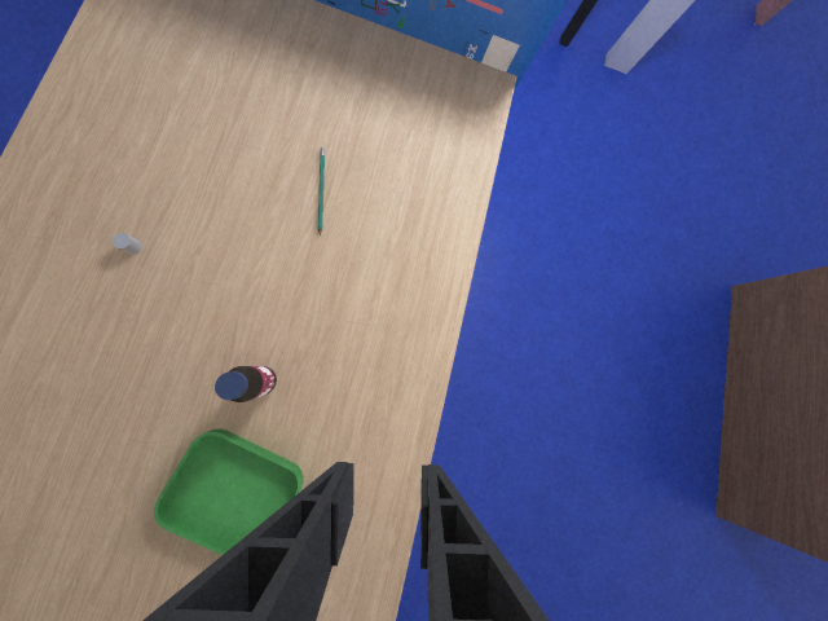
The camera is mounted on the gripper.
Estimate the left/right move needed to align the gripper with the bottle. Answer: 18.0 centimeters to the left
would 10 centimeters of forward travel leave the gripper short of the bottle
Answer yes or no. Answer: yes
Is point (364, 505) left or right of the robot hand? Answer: left
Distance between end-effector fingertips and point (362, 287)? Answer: 44.7 centimeters
